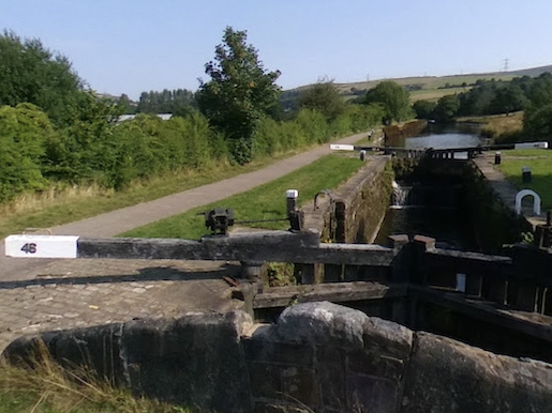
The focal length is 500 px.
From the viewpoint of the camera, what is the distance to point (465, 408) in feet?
7.21

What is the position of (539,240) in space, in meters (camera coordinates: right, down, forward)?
(2.61, 0.33, 4.94)

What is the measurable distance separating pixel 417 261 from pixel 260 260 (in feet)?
6.02

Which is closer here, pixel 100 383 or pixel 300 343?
pixel 300 343

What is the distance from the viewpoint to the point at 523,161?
16.4 meters

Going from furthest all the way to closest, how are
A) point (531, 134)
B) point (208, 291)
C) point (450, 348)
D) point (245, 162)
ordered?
1. point (531, 134)
2. point (245, 162)
3. point (208, 291)
4. point (450, 348)

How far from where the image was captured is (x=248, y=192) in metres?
12.2

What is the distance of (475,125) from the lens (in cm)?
5587

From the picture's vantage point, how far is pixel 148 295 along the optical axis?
5.21 meters

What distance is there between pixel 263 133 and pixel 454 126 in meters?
47.0

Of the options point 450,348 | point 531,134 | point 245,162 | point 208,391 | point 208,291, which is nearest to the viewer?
point 450,348

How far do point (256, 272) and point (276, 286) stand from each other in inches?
28.5

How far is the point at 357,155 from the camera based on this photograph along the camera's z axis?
70.4 ft

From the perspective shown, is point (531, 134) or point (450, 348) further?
point (531, 134)

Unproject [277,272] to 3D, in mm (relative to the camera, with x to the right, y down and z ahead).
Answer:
(14, 816, 6248)

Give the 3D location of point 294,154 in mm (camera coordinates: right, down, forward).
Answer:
(842, -2391, 23189)

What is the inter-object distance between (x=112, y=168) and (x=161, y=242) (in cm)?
771

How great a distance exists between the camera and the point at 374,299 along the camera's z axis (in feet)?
18.8

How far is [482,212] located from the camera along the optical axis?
1251cm

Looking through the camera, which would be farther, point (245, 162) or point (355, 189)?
point (245, 162)

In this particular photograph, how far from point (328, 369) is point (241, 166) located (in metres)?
16.2

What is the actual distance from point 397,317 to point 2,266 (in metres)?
4.93

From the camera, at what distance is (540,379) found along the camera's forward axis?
2.10m
